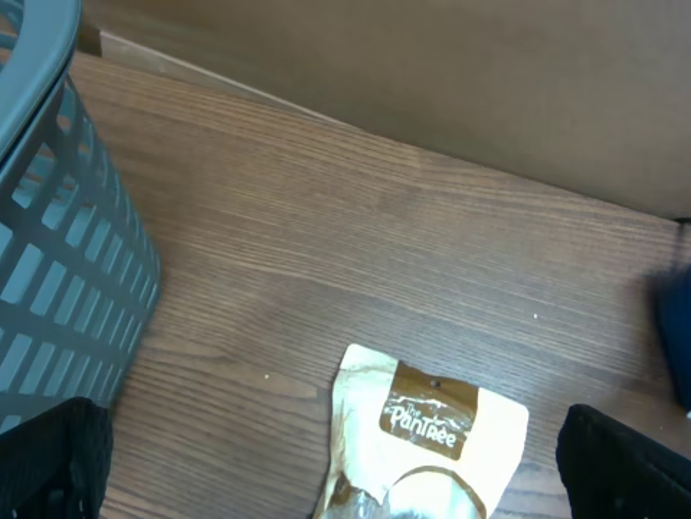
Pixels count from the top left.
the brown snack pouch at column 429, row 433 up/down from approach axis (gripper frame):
down by 203mm
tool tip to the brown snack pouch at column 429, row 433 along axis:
192mm
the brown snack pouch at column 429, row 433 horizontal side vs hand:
right
